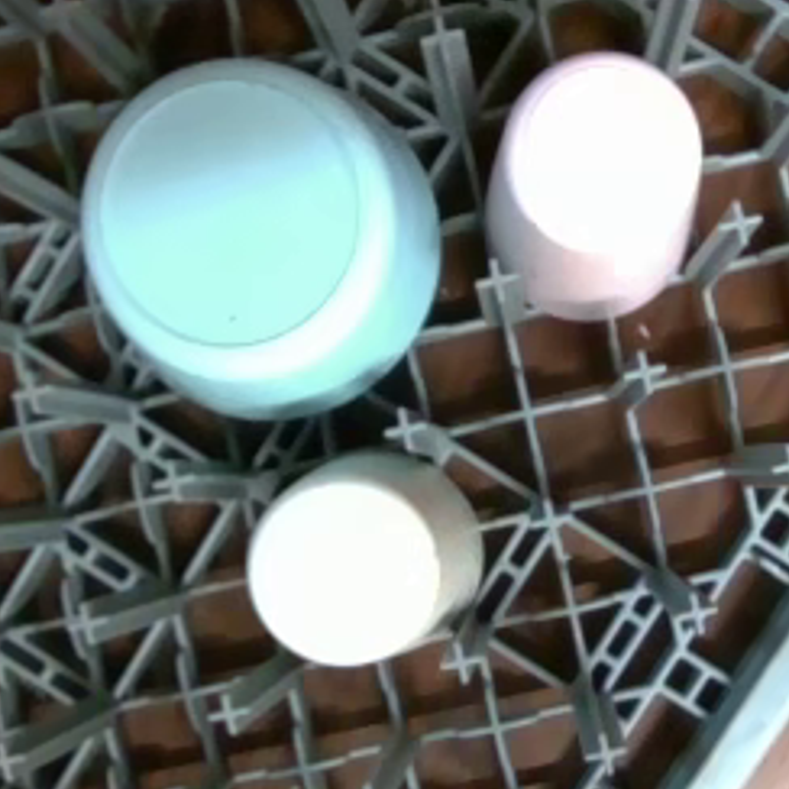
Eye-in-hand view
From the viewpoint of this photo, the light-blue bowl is 0.319 m away.
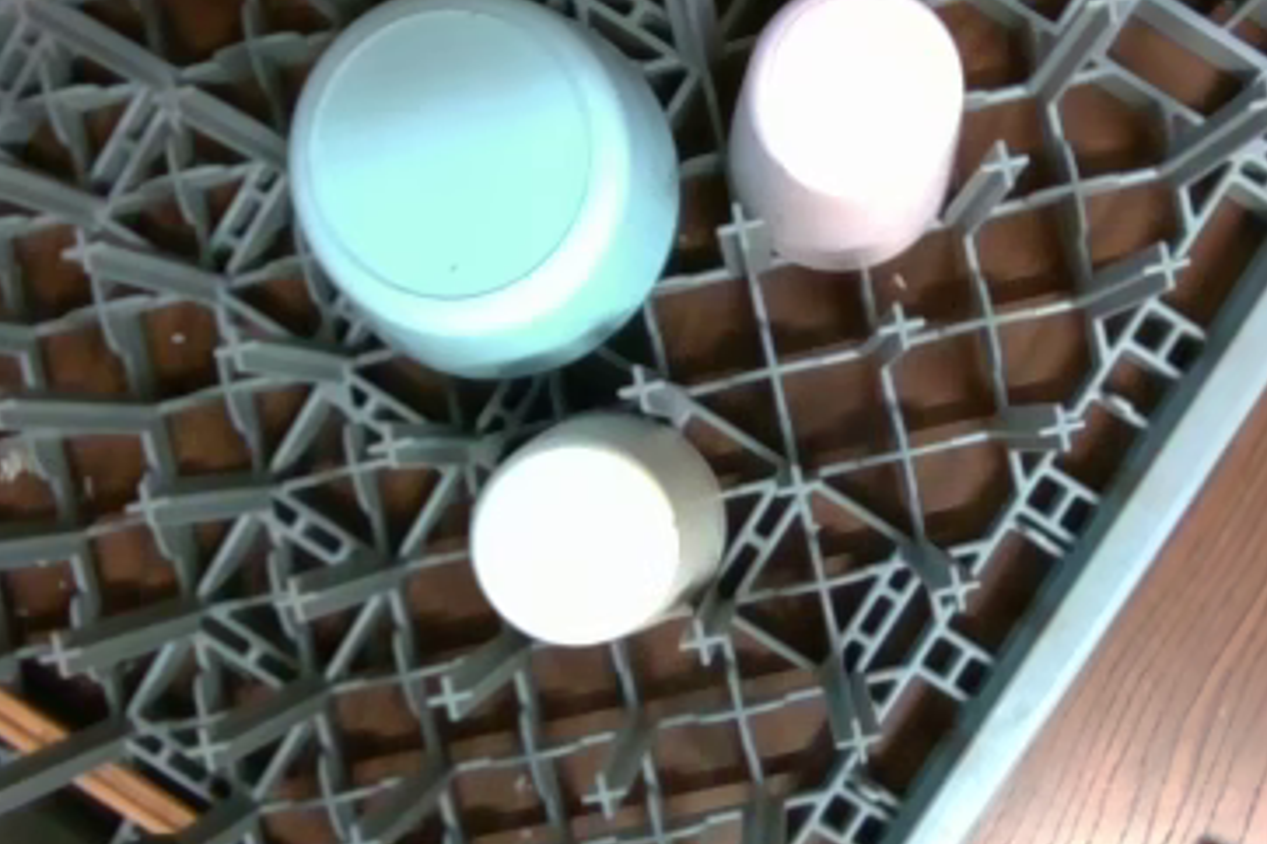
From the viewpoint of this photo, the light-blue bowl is 0.318 m away.
